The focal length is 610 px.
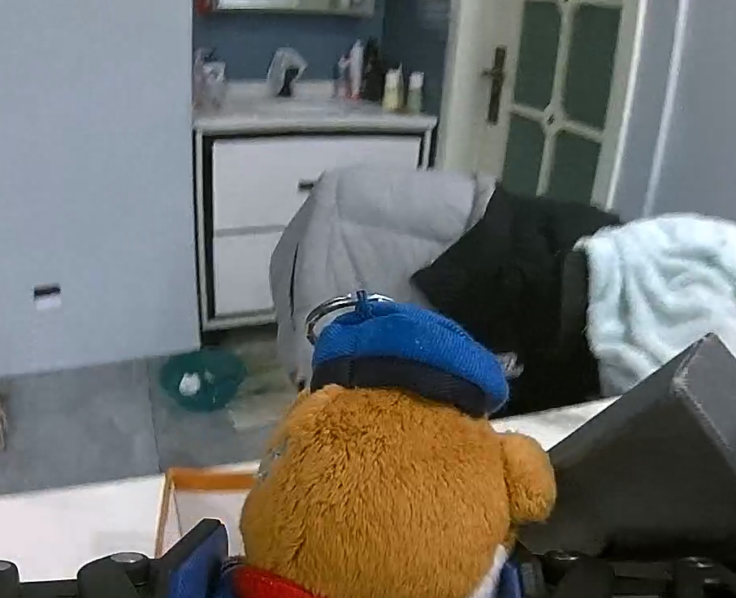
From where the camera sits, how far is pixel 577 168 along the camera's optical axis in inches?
52.32

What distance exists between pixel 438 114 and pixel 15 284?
1274 millimetres

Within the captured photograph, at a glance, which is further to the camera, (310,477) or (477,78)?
(477,78)

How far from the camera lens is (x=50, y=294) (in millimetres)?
1454

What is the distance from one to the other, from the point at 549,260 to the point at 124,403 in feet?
4.017

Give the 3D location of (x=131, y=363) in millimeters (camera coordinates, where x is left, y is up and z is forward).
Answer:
(692, -176, 1671)

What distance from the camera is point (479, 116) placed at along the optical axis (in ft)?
5.458

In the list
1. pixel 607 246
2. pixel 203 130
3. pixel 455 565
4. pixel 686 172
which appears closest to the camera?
pixel 455 565

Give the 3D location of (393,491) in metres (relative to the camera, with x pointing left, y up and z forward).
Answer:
(-0.005, -0.036, 0.110)

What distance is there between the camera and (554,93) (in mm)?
1379

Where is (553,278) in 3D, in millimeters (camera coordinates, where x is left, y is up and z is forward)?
(-228, 29, 725)

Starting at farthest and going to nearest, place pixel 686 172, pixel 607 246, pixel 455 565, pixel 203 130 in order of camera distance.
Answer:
pixel 203 130 → pixel 686 172 → pixel 607 246 → pixel 455 565

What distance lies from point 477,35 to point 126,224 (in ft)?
3.495

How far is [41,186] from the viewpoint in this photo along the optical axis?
1331 millimetres

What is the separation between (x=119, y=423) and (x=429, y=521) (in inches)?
59.32

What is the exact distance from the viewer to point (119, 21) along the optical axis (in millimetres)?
1245

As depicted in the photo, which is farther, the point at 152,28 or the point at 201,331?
the point at 201,331

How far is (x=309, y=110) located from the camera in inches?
67.65

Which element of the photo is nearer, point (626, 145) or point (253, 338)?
point (626, 145)

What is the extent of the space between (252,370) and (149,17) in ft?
3.305

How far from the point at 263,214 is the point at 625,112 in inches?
39.34

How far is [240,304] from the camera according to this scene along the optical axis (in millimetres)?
1751

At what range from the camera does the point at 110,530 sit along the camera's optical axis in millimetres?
371
